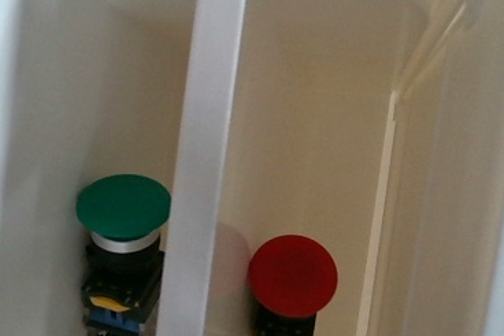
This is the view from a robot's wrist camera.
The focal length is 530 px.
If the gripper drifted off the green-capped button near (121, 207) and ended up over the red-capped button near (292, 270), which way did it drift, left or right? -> right
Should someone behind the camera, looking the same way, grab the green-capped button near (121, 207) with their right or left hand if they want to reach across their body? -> right
